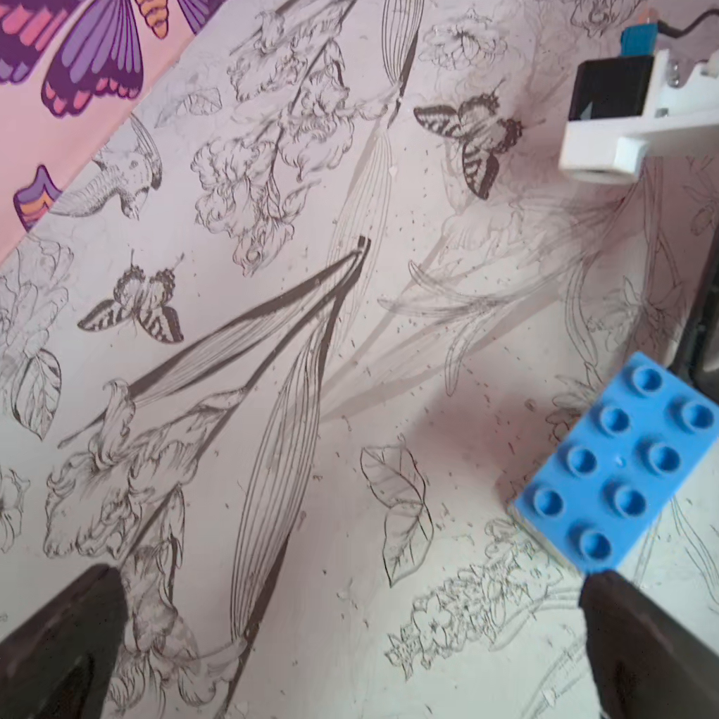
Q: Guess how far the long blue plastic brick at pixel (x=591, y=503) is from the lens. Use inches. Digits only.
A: 5.8
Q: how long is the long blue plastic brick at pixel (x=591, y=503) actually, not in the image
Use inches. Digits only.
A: 2.6
